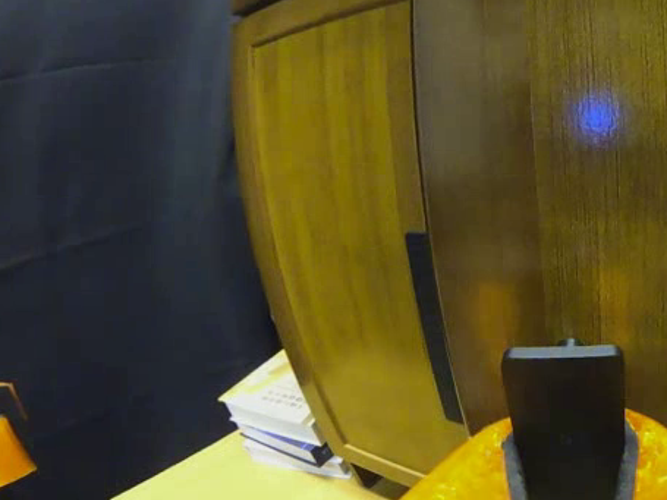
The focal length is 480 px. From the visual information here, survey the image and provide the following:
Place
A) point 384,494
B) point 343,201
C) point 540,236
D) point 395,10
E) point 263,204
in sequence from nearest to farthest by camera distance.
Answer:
point 540,236 < point 395,10 < point 343,201 < point 263,204 < point 384,494

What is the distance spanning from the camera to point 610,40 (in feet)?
0.312

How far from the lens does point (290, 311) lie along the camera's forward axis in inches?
17.75

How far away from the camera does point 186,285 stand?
115.4 centimetres

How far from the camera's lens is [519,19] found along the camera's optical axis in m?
0.106

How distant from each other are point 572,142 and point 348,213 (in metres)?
0.233

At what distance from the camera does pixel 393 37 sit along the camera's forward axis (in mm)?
264

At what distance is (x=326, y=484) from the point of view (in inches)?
23.00

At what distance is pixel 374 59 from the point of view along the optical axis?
0.280m

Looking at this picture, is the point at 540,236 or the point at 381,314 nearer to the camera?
the point at 540,236

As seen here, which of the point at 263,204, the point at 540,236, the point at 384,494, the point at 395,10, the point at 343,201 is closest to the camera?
the point at 540,236

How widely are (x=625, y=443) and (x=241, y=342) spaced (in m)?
1.127

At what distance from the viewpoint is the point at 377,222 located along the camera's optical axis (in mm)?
319

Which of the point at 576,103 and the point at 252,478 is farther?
the point at 252,478

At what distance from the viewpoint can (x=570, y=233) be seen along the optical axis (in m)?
0.120

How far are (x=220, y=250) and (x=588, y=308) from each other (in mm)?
1072

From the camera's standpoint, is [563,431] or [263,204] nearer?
[563,431]

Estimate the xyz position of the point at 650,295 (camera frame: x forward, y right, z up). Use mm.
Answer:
(113, 90, -17)

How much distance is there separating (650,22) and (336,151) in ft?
0.833

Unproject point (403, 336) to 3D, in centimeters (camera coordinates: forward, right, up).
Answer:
(34.3, 4.9, -7.1)

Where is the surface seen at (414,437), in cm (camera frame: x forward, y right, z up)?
(39.8, 5.6, -19.0)

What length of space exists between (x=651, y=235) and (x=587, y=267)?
2.2 centimetres

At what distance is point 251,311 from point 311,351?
71.8 centimetres
